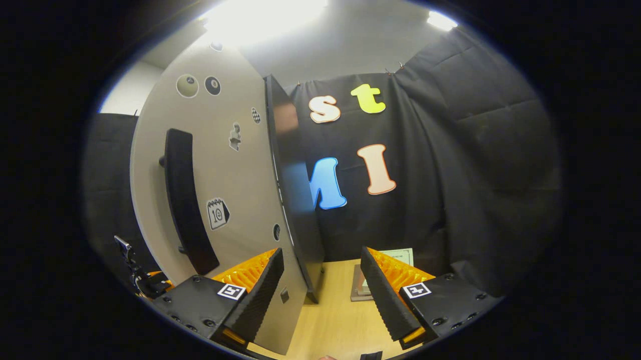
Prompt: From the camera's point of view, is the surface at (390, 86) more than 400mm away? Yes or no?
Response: yes

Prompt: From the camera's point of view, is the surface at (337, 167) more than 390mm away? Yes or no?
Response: yes

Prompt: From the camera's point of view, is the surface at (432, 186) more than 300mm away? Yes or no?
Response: yes

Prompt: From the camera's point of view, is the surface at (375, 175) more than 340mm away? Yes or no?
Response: yes

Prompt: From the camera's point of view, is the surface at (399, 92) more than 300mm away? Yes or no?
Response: yes

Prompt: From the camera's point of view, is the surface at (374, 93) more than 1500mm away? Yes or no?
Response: no

